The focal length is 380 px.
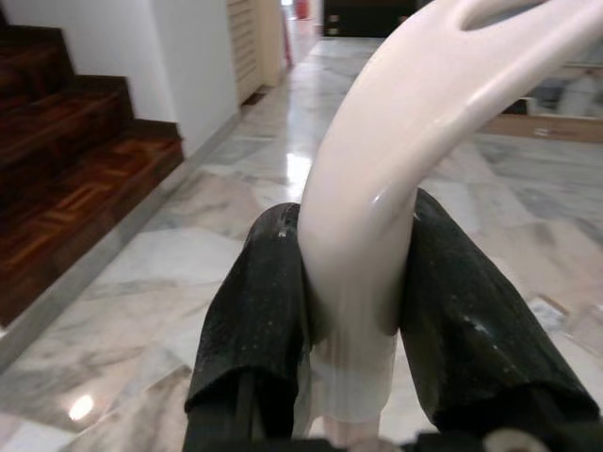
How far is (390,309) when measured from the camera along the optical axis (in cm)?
7.5

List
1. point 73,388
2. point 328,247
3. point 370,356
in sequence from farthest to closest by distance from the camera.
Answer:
1. point 73,388
2. point 370,356
3. point 328,247

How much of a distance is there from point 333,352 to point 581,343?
1.151m

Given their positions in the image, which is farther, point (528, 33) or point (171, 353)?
point (171, 353)

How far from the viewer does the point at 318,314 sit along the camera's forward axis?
0.072 metres

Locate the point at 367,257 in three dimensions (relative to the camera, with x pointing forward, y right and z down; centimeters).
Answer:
(6.2, 1.1, 0.6)

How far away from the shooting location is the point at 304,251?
68 millimetres

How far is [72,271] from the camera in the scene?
108.1 centimetres

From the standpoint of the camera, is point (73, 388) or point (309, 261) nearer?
point (309, 261)

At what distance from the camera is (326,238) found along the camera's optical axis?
63mm

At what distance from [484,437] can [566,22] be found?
92mm

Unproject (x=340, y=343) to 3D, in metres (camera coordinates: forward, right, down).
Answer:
(0.076, 0.008, 0.025)

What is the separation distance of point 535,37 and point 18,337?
119.0 centimetres

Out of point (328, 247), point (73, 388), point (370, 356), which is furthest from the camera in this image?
point (73, 388)

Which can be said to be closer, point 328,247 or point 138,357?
point 328,247

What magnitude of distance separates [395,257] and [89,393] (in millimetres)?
1052

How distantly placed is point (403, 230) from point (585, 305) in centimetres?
127.0

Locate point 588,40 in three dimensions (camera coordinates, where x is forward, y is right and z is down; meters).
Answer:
(0.082, 0.062, -0.038)

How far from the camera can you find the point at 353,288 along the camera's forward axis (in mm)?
66

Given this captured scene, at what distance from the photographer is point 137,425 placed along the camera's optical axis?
840 millimetres

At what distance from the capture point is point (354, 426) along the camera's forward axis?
10.3 cm

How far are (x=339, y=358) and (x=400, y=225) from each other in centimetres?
3.4

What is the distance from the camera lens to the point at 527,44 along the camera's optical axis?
0.266 ft
